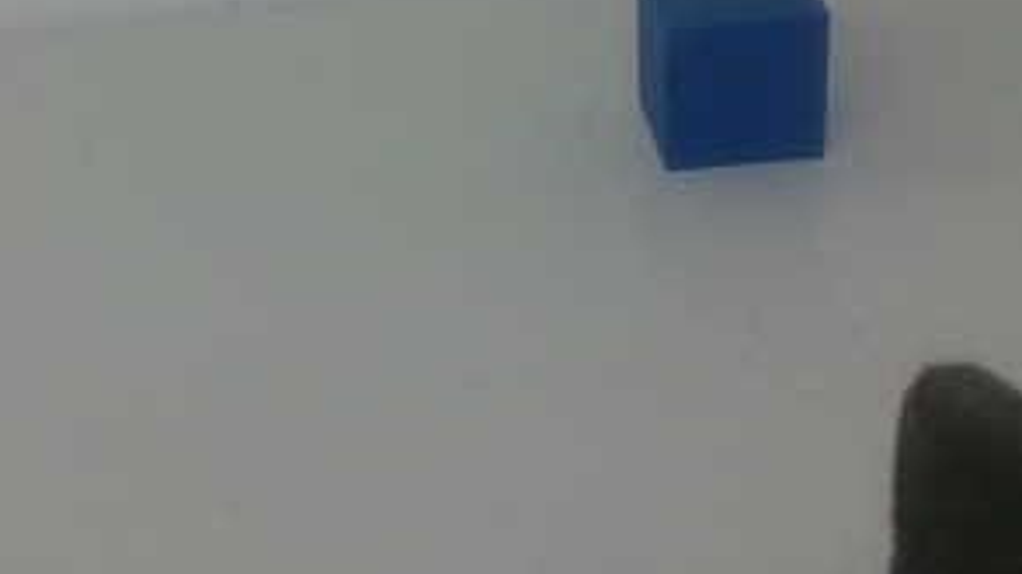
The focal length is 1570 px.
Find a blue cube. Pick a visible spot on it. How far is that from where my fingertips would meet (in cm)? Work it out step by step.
Where the fingertips would meet: at (444, 483), depth ≈ 11.9 cm
Blue cube: at (731, 8), depth ≈ 48.3 cm
Ahead = object depth − fingertip depth = 48.3 − 11.9 = 36.4 cm
Right of the fingertips ≈ 10.0 cm
Down from the fingertips ≈ -5.8 cm
Distance = √(ahead² + right² + down²) = √(36.4² + 10.0² + (-5.8)²) = 38.2 cm
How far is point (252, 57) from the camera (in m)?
0.60
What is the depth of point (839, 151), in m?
0.50
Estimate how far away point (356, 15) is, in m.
0.63
